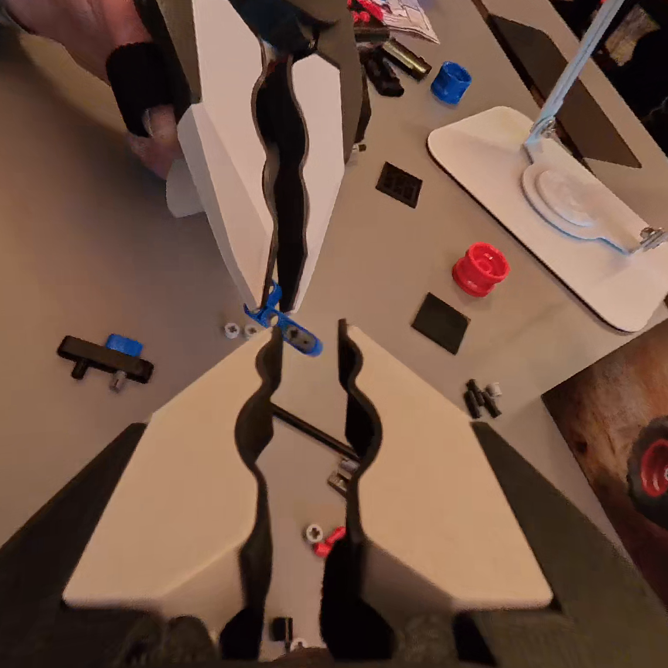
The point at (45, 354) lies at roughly 19.6 cm from the camera.
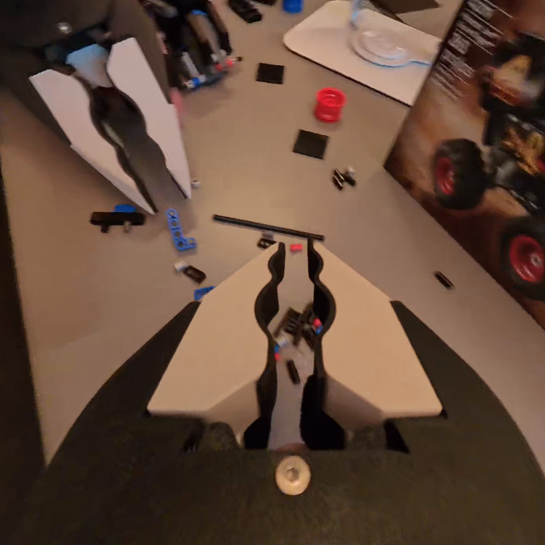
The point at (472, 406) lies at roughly 6.1 cm from the camera.
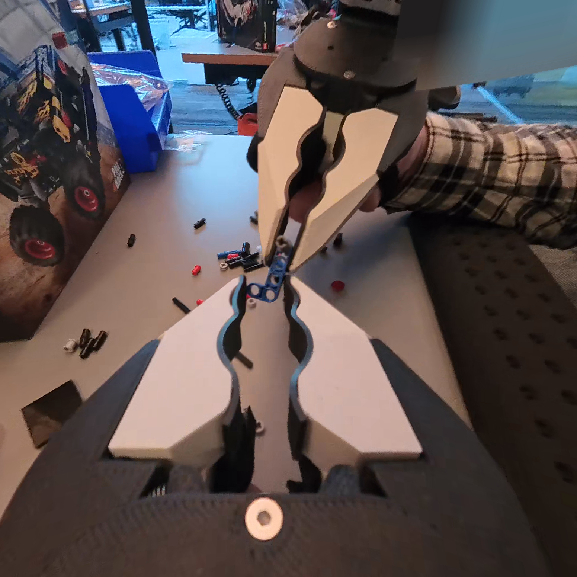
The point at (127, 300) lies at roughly 25.0 cm from the camera.
